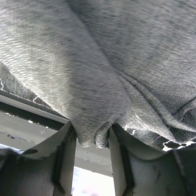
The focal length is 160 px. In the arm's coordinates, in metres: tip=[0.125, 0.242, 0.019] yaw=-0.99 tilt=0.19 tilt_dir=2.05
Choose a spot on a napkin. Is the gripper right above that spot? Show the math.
Napkin: at (126, 49)
Where the gripper would land: (92, 120)
Offset right in the image ~ 0.020 m
Offset up in the image ~ 0.073 m
Image right, in the arm's axes = (cos(yaw), sin(yaw)) = (cos(-0.99), sin(-0.99)) = (0.549, -0.836)
Image up, in the arm's axes = (-sin(yaw), cos(yaw)) = (0.836, 0.549)
Move = offset right * image right + offset up * image up = 0.020 * (0.549, -0.836) + 0.073 * (0.836, 0.549) = (0.072, 0.023) m
New position = tip + move = (0.125, 0.242) + (0.072, 0.023) = (0.197, 0.265) m
Length of the move = sqrt(0.072**2 + 0.023**2) = 0.076 m
Lined up (within 0.02 m)? 0.076 >= 0.02, so no
